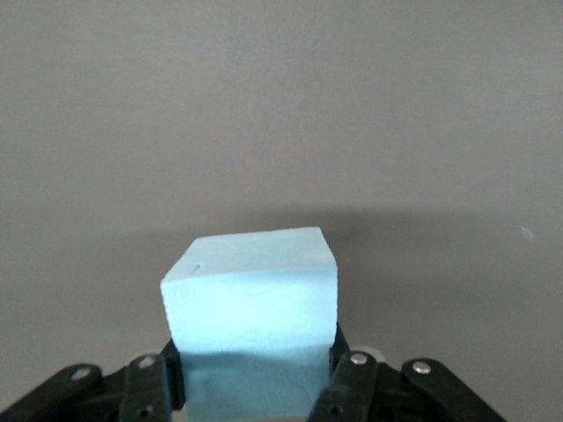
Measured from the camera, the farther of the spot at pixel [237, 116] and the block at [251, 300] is the spot at pixel [237, 116].
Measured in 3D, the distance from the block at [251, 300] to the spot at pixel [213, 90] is 18.2 cm.
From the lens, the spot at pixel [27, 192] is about 26.3 cm away.
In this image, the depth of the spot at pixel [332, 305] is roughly 12.3 cm.
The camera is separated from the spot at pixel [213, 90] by 25.0 cm.
